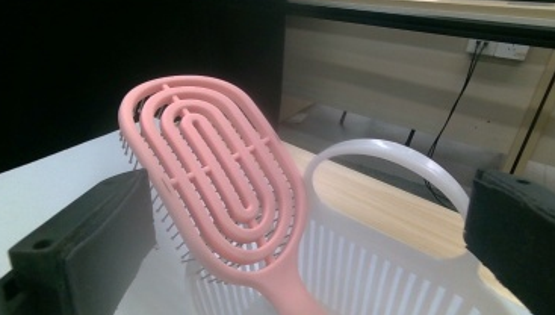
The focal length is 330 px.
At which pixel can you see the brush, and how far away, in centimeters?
[209, 182], 15.3 centimeters

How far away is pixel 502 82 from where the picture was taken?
1.104 meters

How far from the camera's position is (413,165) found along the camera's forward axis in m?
0.135

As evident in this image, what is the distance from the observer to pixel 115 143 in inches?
17.54

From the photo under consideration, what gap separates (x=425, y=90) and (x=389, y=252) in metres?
1.269

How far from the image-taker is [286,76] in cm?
170.7

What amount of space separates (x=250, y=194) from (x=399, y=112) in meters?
1.354

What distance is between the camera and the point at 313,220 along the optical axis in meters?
0.188

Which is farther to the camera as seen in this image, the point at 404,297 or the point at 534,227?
the point at 404,297

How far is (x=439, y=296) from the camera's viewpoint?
152 mm

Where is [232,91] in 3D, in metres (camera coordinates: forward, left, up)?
(0.185, 0.025, 0.037)

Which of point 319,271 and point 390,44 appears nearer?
point 319,271

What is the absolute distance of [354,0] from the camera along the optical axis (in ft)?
3.869

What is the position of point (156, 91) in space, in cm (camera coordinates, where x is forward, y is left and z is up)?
(17.4, 6.4, 3.5)

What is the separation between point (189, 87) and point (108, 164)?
273 mm

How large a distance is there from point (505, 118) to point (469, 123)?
11.6cm

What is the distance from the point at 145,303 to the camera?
236mm

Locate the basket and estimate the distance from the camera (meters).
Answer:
[390, 288], 0.169 meters

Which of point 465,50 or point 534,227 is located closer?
point 534,227
